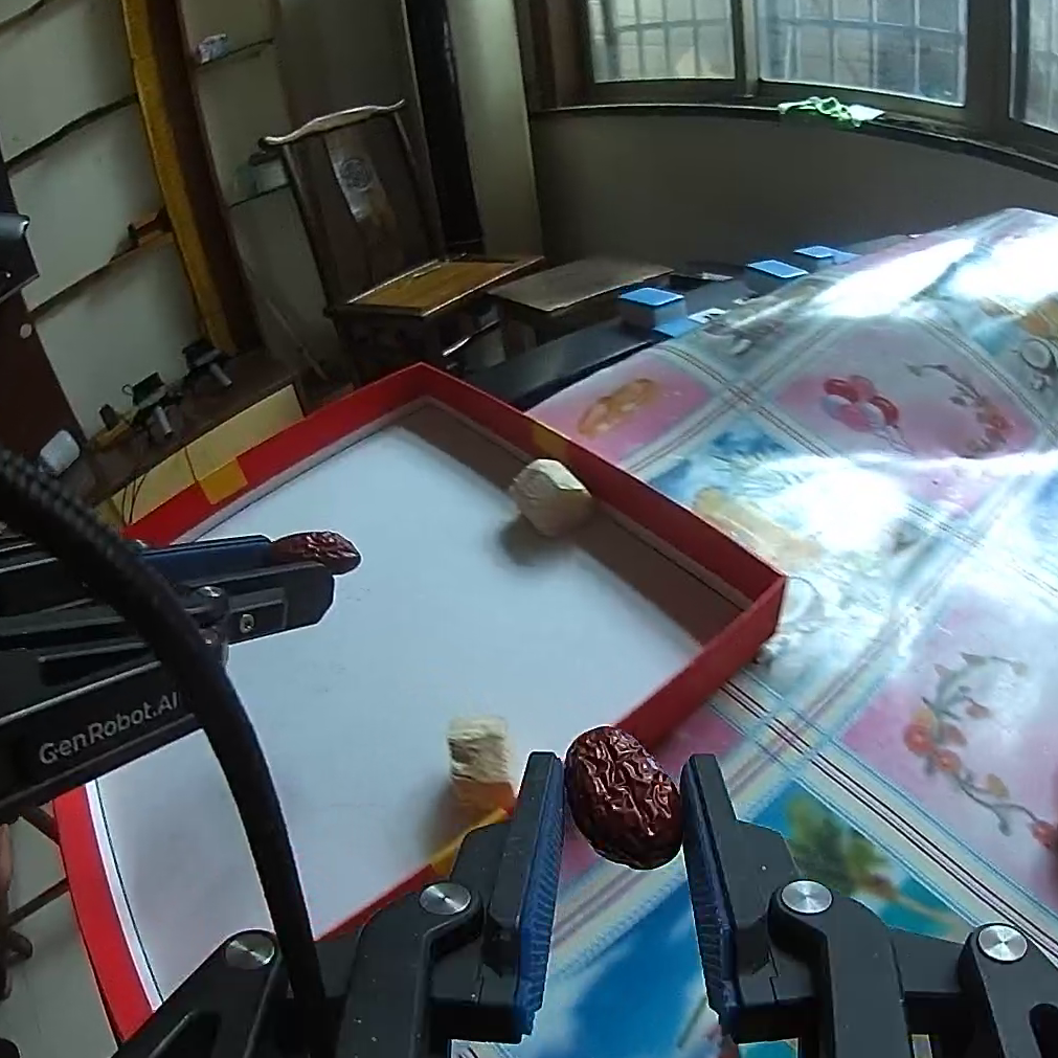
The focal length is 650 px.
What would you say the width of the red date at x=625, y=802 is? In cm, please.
About 2 cm.
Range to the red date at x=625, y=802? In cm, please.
About 11 cm.
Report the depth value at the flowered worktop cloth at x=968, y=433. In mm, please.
About 320 mm.
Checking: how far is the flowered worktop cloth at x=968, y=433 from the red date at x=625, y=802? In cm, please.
About 32 cm.
